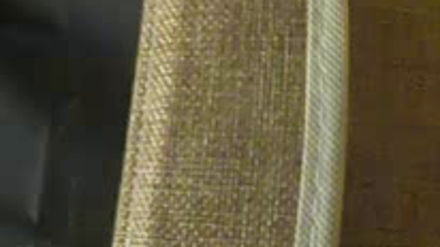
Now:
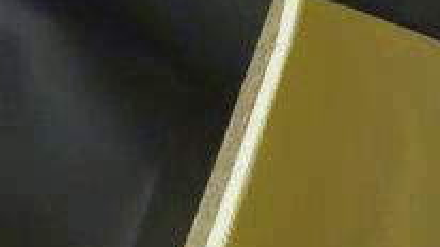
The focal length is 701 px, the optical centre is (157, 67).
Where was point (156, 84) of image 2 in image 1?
[33, 45]
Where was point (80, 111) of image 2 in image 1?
out of view
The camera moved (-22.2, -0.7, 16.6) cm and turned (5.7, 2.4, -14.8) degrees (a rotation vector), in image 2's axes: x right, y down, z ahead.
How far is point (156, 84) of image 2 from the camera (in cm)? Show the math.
Match in image 1: (33, 45)
Lens distortion: small
Corrected for the turn = (33, 45) rotated by (-5.7, -2.4, 14.8) degrees = (4, 79)
Parallax in x = 4 - 156 = -152 px
Pixels from centre = 4 - 157 = -153 px
Depth = (focal length × move right - pixels from centre × move ahead) / parallax = (701 × (-22.2) - (-153) × 16.6) / (-152) = (-15562.2 - (-2539.8)) / (-152) = -13022.4 / (-152) = 85.7 cm
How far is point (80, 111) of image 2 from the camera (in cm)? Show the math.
Match in image 1: out of view, so can't triangulate
Depth by eye ≈ 83.2 cm
